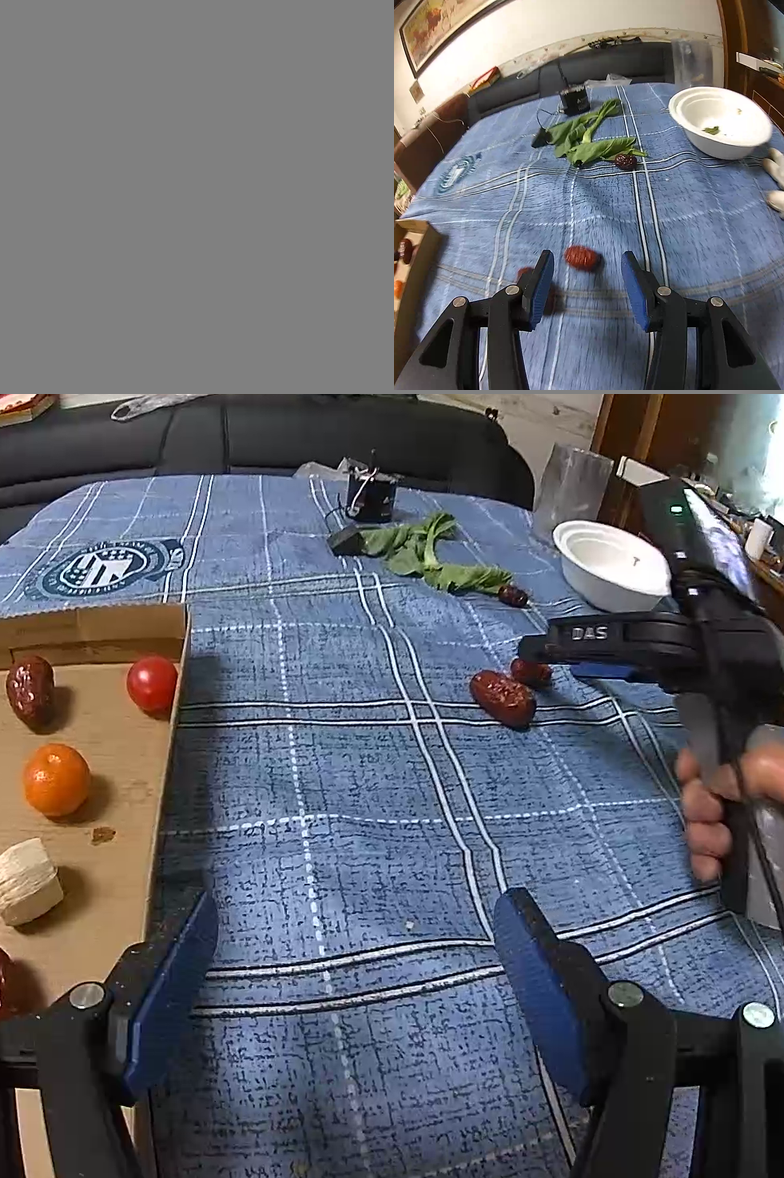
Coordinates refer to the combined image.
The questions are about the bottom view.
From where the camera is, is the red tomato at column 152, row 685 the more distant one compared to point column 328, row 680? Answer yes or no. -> No
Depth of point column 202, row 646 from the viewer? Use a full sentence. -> The distance from the camera to point column 202, row 646 is 29.2 centimetres.
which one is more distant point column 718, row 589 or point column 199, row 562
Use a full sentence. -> Seen from the camera, of point column 718, row 589 and point column 199, row 562 the further one is point column 199, row 562.
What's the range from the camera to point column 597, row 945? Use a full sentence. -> The camera depth at point column 597, row 945 is 20.0 centimetres.
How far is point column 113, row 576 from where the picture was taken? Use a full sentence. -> The distance from the camera to point column 113, row 576 is 34.7 centimetres.
